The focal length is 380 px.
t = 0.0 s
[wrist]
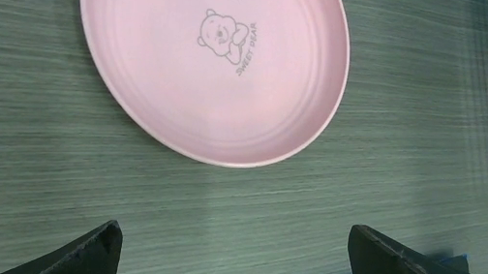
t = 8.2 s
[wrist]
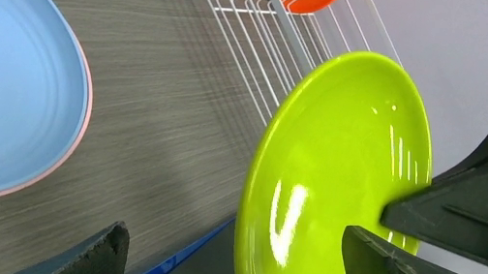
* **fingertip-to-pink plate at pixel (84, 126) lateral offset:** 0.117 metres left
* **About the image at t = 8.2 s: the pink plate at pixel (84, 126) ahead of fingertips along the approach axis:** 0.135 metres
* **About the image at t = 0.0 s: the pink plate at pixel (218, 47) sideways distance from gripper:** 0.016 metres left
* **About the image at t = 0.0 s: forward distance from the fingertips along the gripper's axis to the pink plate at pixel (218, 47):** 0.173 metres
